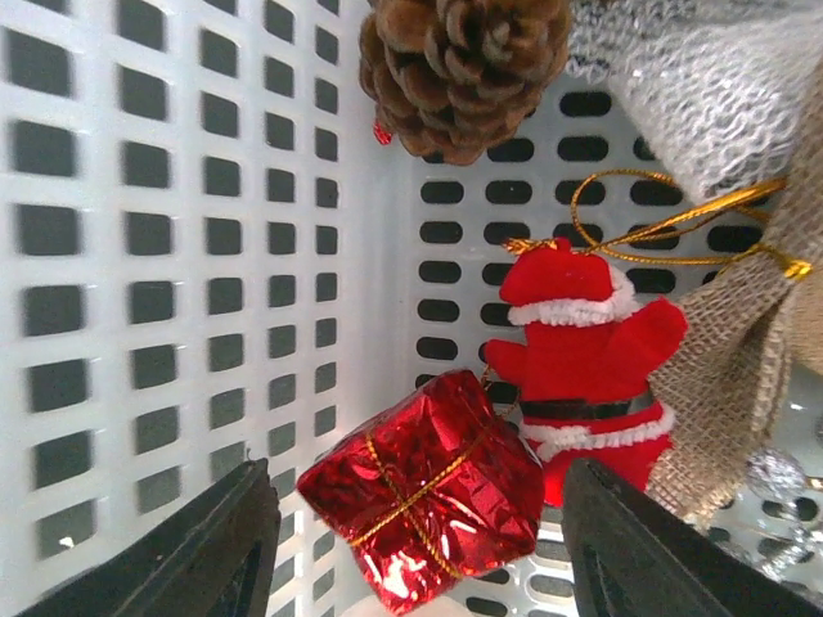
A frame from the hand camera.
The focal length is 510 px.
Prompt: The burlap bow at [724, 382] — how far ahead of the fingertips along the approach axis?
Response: 8 millimetres

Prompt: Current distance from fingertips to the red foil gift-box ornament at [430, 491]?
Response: 3 millimetres

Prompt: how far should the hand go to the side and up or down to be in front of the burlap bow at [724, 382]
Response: Right 57 millimetres, then up 18 millimetres

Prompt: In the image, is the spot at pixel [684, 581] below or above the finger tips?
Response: Below

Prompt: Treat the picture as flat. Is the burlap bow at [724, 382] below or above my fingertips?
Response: Above

